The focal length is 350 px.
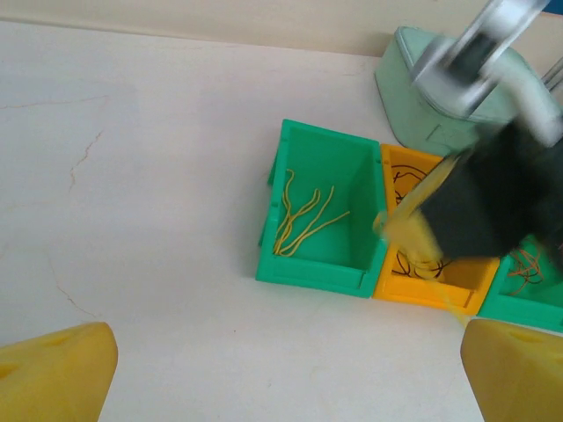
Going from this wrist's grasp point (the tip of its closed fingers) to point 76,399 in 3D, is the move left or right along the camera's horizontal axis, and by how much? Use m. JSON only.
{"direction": "left", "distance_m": 0.049}

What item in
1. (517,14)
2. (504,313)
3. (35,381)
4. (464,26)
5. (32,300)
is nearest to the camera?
(35,381)

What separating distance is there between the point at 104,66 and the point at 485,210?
0.522 metres

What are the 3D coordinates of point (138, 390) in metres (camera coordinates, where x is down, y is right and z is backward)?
(0.152, -0.121, -0.288)

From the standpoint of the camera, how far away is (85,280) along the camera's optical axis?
328 millimetres

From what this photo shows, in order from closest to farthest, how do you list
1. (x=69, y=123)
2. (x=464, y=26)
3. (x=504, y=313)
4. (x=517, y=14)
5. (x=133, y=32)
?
(x=517, y=14) → (x=504, y=313) → (x=69, y=123) → (x=133, y=32) → (x=464, y=26)

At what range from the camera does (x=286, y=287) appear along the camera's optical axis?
370 mm

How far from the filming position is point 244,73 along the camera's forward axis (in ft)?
1.826

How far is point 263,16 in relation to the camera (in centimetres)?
59.0

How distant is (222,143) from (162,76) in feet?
0.508

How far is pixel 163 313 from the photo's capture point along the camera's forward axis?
1.074 ft

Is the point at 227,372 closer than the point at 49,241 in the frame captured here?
Yes

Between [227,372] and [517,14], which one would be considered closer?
[517,14]

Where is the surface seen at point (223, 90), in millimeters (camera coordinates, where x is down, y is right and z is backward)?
(-180, -89, -521)

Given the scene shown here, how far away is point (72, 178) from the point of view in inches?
15.15

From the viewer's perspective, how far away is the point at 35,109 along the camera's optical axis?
42.5cm

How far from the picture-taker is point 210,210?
0.401 m

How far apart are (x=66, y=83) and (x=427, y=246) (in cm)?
49.4

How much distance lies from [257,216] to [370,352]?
0.192 m

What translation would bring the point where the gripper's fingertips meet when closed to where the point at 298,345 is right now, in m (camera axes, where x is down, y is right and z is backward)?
(0.098, 0.015, -0.246)

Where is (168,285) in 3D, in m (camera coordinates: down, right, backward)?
(0.074, -0.113, -0.343)

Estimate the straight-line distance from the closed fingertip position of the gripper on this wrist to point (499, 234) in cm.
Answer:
15.6

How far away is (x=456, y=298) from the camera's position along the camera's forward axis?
36.2 cm

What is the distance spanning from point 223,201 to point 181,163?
75 millimetres

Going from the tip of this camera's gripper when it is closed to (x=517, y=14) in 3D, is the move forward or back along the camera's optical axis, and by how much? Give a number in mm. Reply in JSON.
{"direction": "forward", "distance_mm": 61}

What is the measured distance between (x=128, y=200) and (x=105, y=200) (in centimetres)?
2.4

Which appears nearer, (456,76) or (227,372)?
(456,76)
